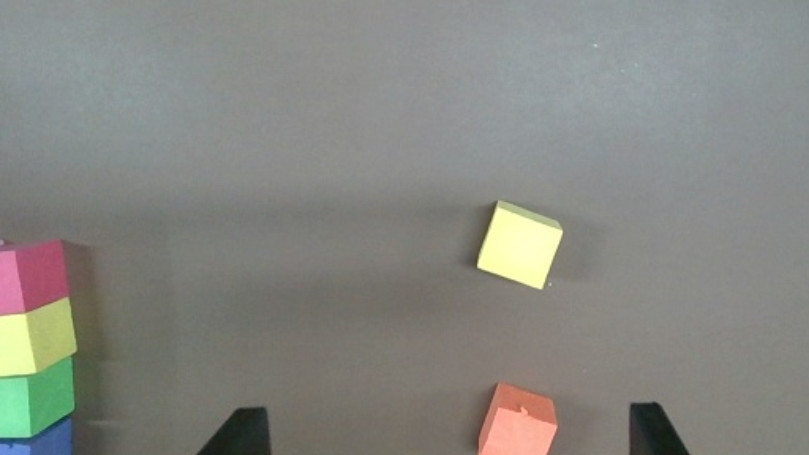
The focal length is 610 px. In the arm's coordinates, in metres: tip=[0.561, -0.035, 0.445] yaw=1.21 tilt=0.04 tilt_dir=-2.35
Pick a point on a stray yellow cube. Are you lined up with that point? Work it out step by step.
Stray yellow cube: pixel (522, 242)
Spot straight below the gripper: (493, 214)
Offset right in the image ≈ 0.026 m
Offset up in the image ≈ -0.026 m
Image right, in the arm's axes = (cos(yaw), sin(yaw)) = (cos(1.21), sin(1.21)) = (0.353, 0.936)
Image up, in the arm's axes = (-sin(yaw), cos(yaw)) = (-0.936, 0.353)
Move = offset right × image right + offset up × image up = 0.026 × (0.353, 0.936) + (-0.026) × (-0.936, 0.353) = (0.034, 0.015) m
Goal = tip + move = (0.561, -0.035) + (0.034, 0.015) = (0.595, -0.020) m
Length of the move = √(0.034² + 0.015²) = 0.037 m
Lined up (within 0.02 m)? 0.037 ≥ 0.02, so no
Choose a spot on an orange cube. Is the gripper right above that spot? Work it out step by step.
Orange cube: pixel (522, 424)
Spot straight below the gripper: (493, 214)
Offset right in the image ≈ 0.025 m
Offset up in the image ≈ -0.198 m
Image right, in the arm's axes = (cos(yaw), sin(yaw)) = (cos(1.21), sin(1.21)) = (0.353, 0.936)
Image up, in the arm's axes = (-sin(yaw), cos(yaw)) = (-0.936, 0.353)
Move = offset right × image right + offset up × image up = 0.025 × (0.353, 0.936) + (-0.198) × (-0.936, 0.353) = (0.194, -0.046) m
Goal = tip + move = (0.561, -0.035) + (0.194, -0.046) = (0.755, -0.081) m
Length of the move = √(0.194² + (-0.046)²) = 0.199 m
Lined up (within 0.02 m)? 0.199 ≥ 0.02, so no
